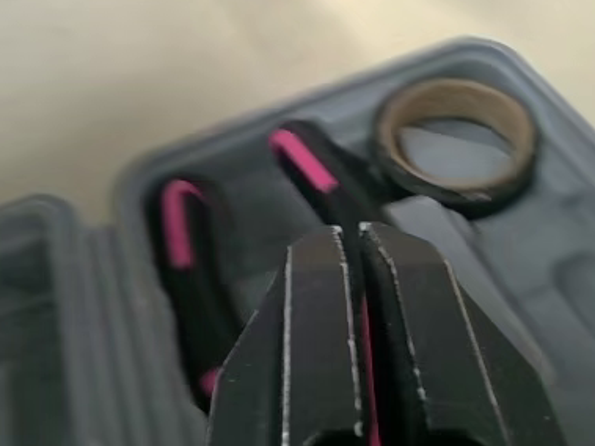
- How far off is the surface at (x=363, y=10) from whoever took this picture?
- ~22.4 cm
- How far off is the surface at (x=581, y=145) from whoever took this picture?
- ~15.3 cm
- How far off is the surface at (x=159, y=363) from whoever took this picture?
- ~12.7 cm
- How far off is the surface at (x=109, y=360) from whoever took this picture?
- ~12.9 cm
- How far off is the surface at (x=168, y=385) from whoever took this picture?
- ~12.3 cm
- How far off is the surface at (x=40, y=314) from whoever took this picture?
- ~14.7 cm
